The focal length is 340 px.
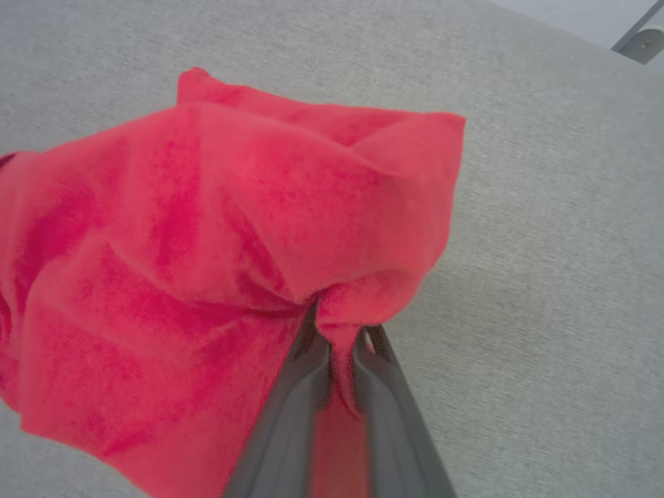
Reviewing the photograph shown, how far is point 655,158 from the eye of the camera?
24.6cm

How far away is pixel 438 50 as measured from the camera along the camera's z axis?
24.5 cm

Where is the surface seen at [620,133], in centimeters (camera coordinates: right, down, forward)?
(21.7, -8.7, 24.7)

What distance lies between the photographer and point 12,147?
0.657 ft

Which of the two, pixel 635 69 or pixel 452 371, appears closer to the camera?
pixel 452 371

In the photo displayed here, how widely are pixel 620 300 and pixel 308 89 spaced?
244 mm

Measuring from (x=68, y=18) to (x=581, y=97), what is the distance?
0.37 metres

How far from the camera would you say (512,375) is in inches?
7.69

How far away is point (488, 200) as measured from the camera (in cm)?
21.7

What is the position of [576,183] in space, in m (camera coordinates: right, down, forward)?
(0.169, -0.045, 0.229)

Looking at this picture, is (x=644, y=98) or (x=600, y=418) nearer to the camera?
(x=600, y=418)

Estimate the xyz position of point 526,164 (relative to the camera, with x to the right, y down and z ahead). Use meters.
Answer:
(0.132, -0.057, 0.227)

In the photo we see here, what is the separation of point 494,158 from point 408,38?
4.31 inches

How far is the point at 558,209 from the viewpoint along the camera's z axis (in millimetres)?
222

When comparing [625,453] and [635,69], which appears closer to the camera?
[625,453]

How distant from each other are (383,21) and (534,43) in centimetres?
12.2

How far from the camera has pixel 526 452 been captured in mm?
189

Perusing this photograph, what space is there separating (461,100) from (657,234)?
0.546 feet

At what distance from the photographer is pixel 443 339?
196 millimetres

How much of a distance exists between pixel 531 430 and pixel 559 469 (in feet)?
0.09

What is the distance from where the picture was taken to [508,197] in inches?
8.63
